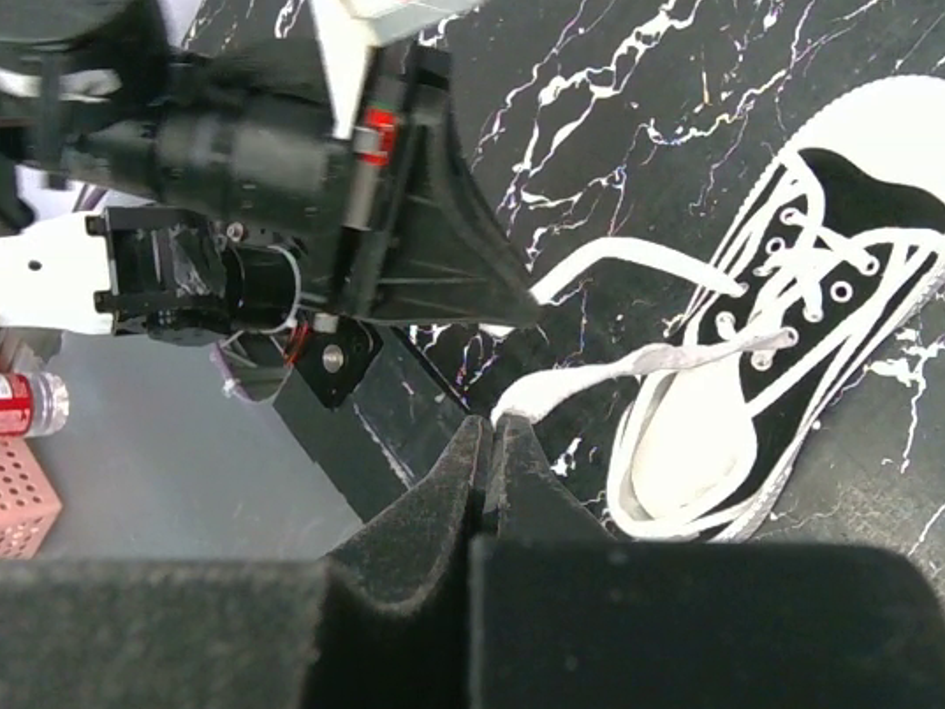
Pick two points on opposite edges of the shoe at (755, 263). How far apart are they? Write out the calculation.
Physical span ≈ 20.6 cm
Endpoints: (610, 454), (898, 78)
Span in the image = √((898 - 610)² + (454 - 78)²) = 474 px
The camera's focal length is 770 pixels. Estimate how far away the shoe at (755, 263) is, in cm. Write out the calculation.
Distance from the camera = focal length × physical span / span in the image = 770 × 20.6 / 474 = 33.5 cm
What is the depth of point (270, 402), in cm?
59.8
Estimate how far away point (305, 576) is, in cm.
3.5
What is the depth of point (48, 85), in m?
0.20
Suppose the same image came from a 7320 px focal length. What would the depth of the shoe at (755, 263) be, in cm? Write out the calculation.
Distance from the camera = focal length × physical span / span in the image = 7320 × 20.6 / 474 = 318.1 cm
